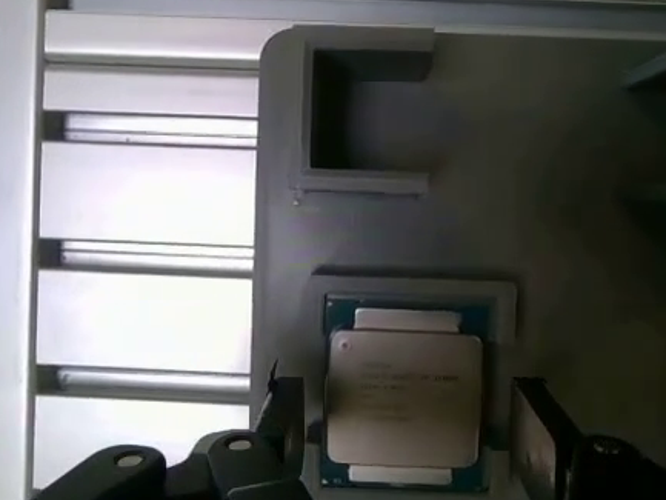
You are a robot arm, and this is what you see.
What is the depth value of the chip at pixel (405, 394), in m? 0.17 m.
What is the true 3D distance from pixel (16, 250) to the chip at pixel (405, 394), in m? 0.13 m.
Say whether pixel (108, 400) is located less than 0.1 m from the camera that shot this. No.
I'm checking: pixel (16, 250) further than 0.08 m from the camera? Yes.
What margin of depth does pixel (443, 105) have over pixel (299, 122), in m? 0.03 m.
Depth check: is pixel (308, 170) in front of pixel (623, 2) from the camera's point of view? Yes.
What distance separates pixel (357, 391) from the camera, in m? 0.17 m.
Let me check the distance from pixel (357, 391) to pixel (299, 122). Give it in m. 0.08 m.
